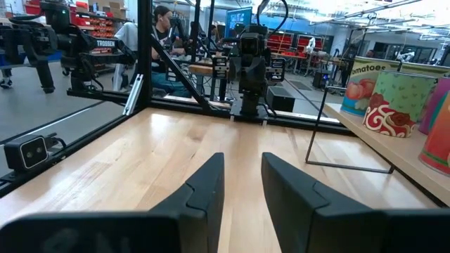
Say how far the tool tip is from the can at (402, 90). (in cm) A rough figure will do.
30 cm
